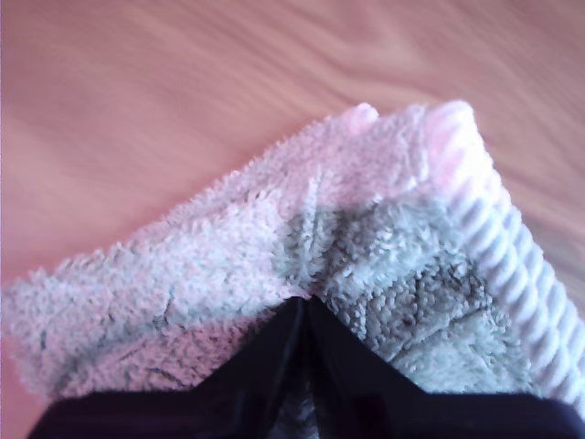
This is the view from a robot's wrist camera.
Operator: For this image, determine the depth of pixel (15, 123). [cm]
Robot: 12.4
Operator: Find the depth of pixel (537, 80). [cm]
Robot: 13.8
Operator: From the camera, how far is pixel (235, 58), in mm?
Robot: 132
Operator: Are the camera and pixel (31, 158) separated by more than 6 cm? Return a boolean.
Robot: True
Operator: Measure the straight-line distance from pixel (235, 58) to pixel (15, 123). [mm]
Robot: 69
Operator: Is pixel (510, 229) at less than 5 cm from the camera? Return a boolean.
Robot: False
